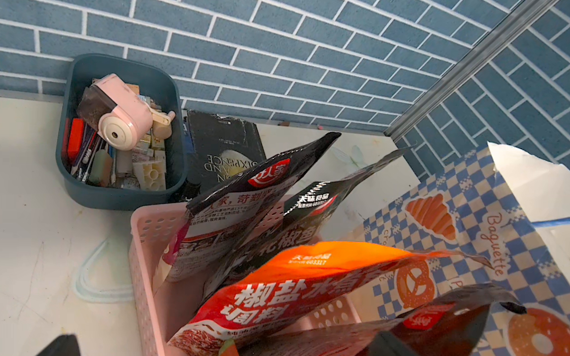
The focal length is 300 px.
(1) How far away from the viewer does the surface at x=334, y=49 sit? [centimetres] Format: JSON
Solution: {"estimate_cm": 61.7}
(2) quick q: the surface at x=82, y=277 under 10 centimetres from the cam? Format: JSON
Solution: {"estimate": false}
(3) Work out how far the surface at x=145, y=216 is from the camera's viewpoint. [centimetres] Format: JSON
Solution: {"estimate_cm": 31.8}
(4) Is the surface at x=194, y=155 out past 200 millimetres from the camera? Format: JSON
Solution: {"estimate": true}
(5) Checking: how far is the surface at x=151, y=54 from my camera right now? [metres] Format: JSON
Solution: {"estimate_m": 0.463}
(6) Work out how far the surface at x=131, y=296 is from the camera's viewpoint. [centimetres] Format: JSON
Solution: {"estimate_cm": 34.1}
